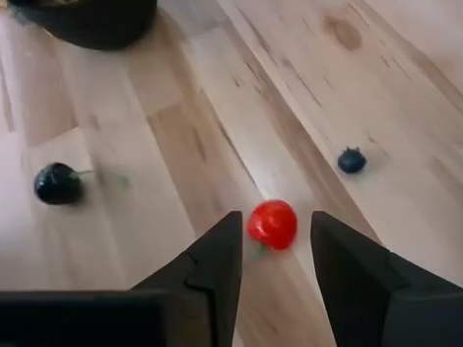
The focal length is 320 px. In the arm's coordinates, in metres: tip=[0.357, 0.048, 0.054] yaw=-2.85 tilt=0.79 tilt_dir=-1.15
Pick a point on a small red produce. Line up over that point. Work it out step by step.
Small red produce: at (272, 224)
Going straight down, the gripper lands at: (289, 260)
Offset right in the picture ≈ -0.007 m
Offset up in the picture ≈ 0.016 m
Picture right, in the arm's axes = (cos(yaw), sin(yaw)) = (cos(-2.85), sin(-2.85)) = (-0.958, -0.287)
Picture up, in the arm's axes = (-sin(yaw), cos(yaw)) = (0.287, -0.958)
Move = offset right × picture right + offset up × picture up = -0.007 × (-0.958, -0.287) + 0.016 × (0.287, -0.958) = (0.011, -0.013) m
New position = tip + move = (0.357, 0.048) + (0.011, -0.013) = (0.368, 0.035) m
Length of the move = √(0.011² + (-0.013)²) = 0.017 m
Lined up before the move (within 0.02 m)? 0.017 < 0.02, so yes
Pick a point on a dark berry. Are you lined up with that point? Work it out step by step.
Dark berry: at (352, 161)
Going straight down, the gripper lands at: (289, 260)
Offset right in the picture ≈ 0.039 m
Offset up in the picture ≈ 0.052 m
Picture right, in the arm's axes = (cos(yaw), sin(yaw)) = (cos(-2.85), sin(-2.85)) = (-0.958, -0.287)
Picture up, in the arm's axes = (-sin(yaw), cos(yaw)) = (0.287, -0.958)
Move = offset right × picture right + offset up × picture up = 0.039 × (-0.958, -0.287) + 0.052 × (0.287, -0.958) = (-0.022, -0.061) m
New position = tip + move = (0.357, 0.048) + (-0.022, -0.061) = (0.335, -0.013) m
Length of the move = √((-0.022)² + (-0.061)²) = 0.065 m
Lined up (within 0.02 m)? 0.065 ≥ 0.02, so no
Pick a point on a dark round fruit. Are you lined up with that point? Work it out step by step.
Dark round fruit: at (57, 184)
Going straight down, the gripper lands at: (289, 260)
Offset right in the picture ≈ -0.132 m
Offset up in the picture ≈ 0.043 m
Picture right, in the arm's axes = (cos(yaw), sin(yaw)) = (cos(-2.85), sin(-2.85)) = (-0.958, -0.287)
Picture up, in the arm's axes = (-sin(yaw), cos(yaw)) = (0.287, -0.958)
Move = offset right × picture right + offset up × picture up = -0.132 × (-0.958, -0.287) + 0.043 × (0.287, -0.958) = (0.139, -0.003) m
New position = tip + move = (0.357, 0.048) + (0.139, -0.003) = (0.496, 0.045) m
Length of the move = √(0.139² + (-0.003)²) = 0.139 m
Lined up (within 0.02 m)? 0.139 ≥ 0.02, so no
